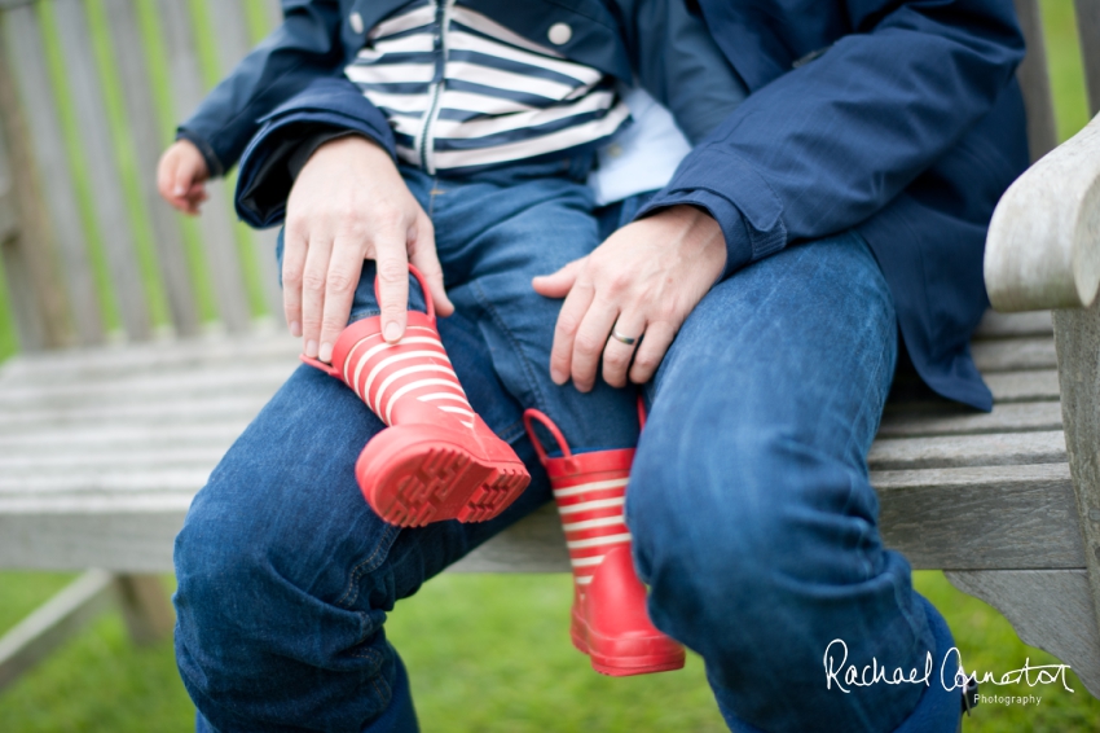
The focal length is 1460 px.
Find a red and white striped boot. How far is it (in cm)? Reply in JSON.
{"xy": [603, 560], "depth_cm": 103.5}
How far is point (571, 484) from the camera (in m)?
1.050
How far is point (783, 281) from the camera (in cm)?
100.3
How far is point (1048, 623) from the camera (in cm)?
105.8
